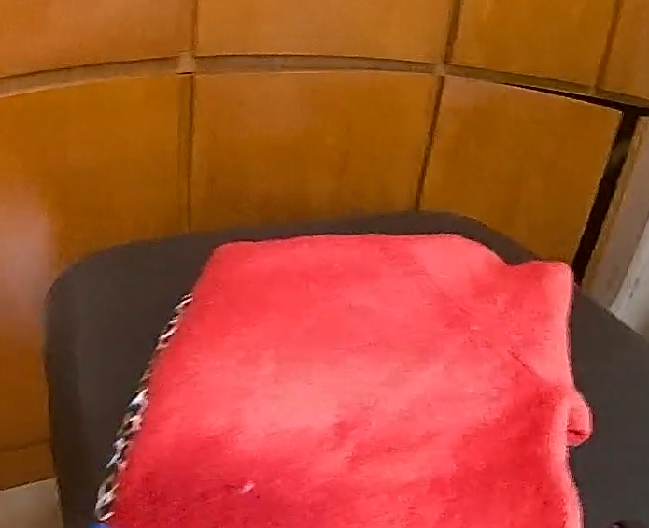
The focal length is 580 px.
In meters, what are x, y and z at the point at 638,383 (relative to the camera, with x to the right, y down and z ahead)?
(0.296, 0.105, 0.478)

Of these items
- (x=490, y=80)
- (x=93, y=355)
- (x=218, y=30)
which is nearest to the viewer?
(x=93, y=355)

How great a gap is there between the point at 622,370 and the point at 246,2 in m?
0.565

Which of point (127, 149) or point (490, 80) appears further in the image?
point (490, 80)

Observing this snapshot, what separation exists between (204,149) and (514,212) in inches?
21.08

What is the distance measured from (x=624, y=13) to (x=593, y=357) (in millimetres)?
707

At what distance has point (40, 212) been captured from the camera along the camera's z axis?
2.113 ft

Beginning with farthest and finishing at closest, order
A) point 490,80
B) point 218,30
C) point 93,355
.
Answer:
point 490,80 → point 218,30 → point 93,355

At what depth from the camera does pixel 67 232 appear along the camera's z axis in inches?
26.50

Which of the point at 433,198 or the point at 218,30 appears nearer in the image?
the point at 218,30

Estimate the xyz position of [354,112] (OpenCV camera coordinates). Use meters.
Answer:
(0.038, -0.206, 0.762)

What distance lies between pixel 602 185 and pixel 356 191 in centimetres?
51.9

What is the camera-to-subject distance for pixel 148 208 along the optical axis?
711 millimetres

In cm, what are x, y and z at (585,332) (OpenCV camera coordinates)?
(26.7, 6.4, 54.4)

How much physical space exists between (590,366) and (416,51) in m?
0.480

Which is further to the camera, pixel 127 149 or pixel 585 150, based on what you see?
pixel 585 150

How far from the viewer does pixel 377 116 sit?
0.780 m

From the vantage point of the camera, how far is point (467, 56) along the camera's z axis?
30.58 inches

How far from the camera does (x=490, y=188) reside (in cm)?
89.8

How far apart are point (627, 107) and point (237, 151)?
754mm

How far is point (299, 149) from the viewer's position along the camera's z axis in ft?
2.483

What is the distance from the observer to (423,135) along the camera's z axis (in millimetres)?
823

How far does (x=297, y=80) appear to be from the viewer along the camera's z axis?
704mm
